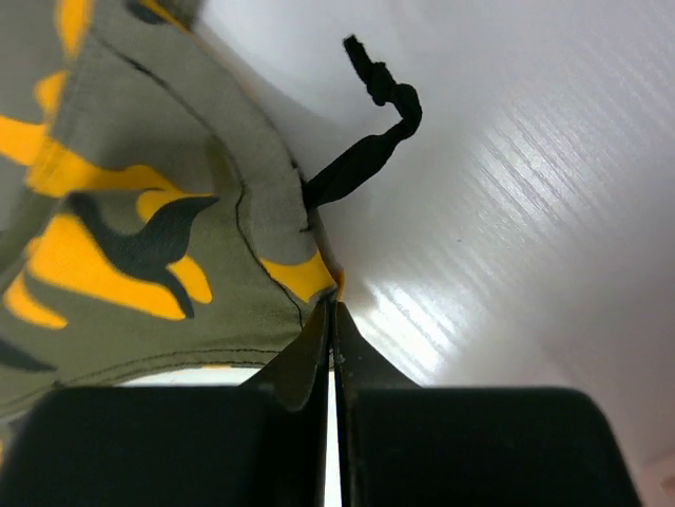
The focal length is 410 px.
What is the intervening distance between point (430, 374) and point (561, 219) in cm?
8.0

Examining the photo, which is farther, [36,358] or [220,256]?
[36,358]

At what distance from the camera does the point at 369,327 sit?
0.17 meters

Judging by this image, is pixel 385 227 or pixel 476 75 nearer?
pixel 476 75

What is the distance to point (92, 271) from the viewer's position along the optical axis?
17.2 cm

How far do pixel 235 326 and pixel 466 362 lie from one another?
3.82 inches

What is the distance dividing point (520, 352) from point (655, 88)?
0.326ft

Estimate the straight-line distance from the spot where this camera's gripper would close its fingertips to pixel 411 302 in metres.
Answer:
0.04

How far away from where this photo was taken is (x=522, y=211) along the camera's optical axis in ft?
0.47

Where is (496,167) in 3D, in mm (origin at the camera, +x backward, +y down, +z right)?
(-142, -30, 55)

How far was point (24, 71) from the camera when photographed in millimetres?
171

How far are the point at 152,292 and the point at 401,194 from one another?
0.362 feet

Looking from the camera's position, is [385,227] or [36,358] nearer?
[385,227]

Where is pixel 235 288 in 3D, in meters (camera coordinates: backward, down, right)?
(-0.166, 0.014, -0.040)

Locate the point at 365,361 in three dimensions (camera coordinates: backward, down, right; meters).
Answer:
(-0.092, 0.024, 0.007)

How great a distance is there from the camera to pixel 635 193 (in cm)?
13.3

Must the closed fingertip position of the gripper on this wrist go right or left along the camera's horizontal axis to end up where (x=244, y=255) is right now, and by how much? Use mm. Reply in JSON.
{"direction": "left", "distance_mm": 34}

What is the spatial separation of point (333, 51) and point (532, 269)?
0.346ft

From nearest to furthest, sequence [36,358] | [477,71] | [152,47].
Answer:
1. [477,71]
2. [152,47]
3. [36,358]

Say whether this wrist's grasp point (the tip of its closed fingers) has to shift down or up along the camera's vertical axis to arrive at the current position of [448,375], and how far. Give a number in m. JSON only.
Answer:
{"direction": "down", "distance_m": 0.030}

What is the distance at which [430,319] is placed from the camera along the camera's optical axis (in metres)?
0.17

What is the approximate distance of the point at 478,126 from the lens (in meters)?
0.14

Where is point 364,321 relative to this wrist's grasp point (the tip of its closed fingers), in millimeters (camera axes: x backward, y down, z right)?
(-26, 8, 14)

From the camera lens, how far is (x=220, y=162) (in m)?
0.16

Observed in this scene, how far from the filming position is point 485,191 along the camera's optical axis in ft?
0.48

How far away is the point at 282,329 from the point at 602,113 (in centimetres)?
13.6

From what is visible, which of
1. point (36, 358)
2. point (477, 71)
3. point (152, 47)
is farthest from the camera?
point (36, 358)
